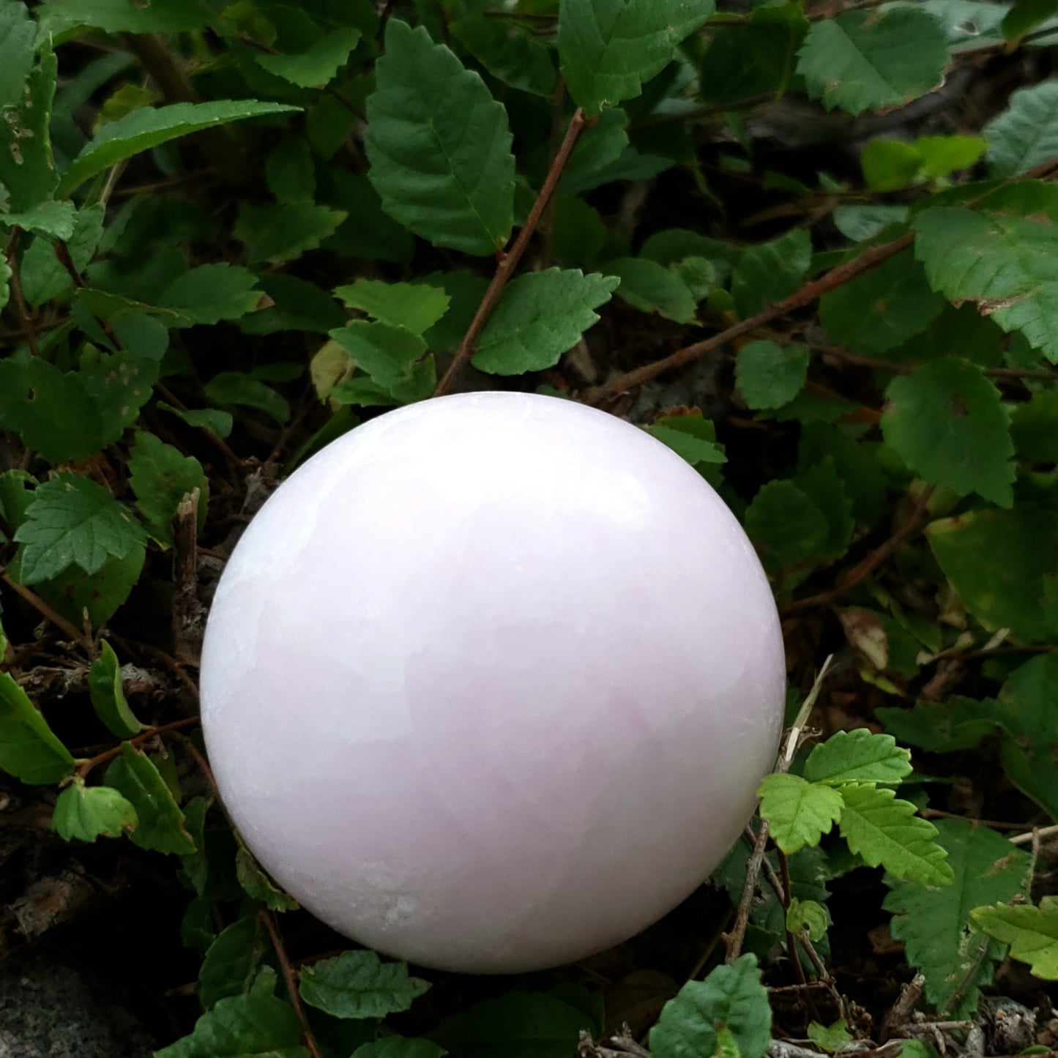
How far are the small green leaflet at (156, 133) and the thin brown branch at (514, 253) from each other? I need it in cm. No need to be exact.
Answer:
6 cm
How far are the white sphere at (493, 680) and pixel (44, 419) from each other? I need it in cm. No need to be exact.
Answer:
9 cm
How far are pixel (266, 809) and pixel (977, 575) from each other? I need it in cm. No need to be exact.
Answer:
13 cm
For this image, determine the depth of the white sphere at (493, 680). I need it in cm. No need to be exact.
Answer:
19 cm
Between the thin brown branch at (514, 253) and pixel (266, 809), what's closest to the camera?
Answer:
Pixel (266, 809)
